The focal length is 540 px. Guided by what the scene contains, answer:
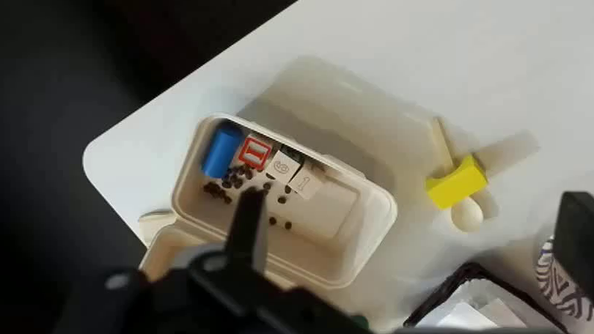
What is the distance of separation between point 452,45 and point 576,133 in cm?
16.4

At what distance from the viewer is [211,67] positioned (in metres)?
0.603

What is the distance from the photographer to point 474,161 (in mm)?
575

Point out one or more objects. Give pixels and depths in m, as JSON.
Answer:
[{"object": "open tan food box", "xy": [340, 217], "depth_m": 0.653}, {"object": "white table", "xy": [435, 34], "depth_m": 0.546}, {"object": "yellow block", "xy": [455, 183], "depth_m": 0.579}, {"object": "spoon", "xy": [467, 215], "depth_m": 0.620}]

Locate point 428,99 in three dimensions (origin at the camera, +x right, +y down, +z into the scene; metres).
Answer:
(0.142, -0.072, 0.576)

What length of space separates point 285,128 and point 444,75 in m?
0.185

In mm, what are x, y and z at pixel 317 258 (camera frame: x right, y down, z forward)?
(25, 115, 671)

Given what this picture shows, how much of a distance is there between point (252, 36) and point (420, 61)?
181 millimetres

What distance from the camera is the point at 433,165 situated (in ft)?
1.991

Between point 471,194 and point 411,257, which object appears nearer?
point 471,194

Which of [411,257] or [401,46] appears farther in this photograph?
[411,257]

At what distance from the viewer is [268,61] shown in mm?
589

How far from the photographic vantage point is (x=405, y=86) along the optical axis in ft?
1.884

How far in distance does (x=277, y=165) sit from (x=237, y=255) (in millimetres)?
476

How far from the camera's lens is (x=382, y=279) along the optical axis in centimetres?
68.5

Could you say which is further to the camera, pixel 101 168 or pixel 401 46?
pixel 101 168

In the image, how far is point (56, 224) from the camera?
3.471ft

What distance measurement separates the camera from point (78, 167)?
0.991 m
